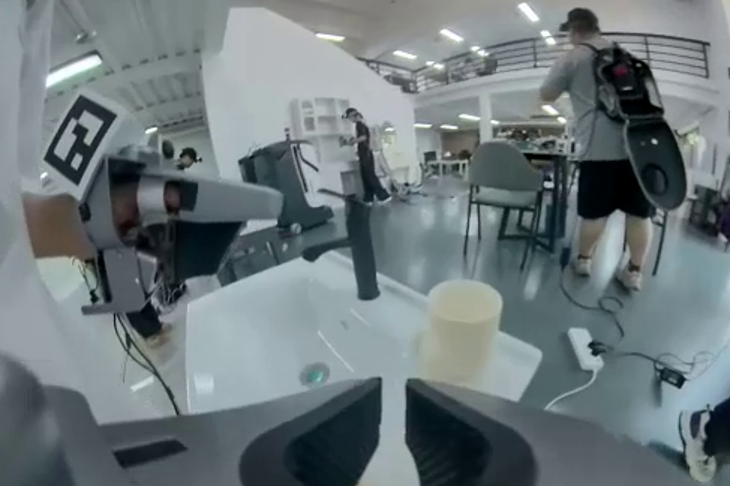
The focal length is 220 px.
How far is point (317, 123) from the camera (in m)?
3.250
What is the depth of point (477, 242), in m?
1.864
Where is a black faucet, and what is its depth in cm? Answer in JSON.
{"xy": [357, 237], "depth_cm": 36.7}
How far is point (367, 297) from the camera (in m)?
0.417
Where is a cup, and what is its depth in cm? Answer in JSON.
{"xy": [460, 330], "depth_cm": 22.0}
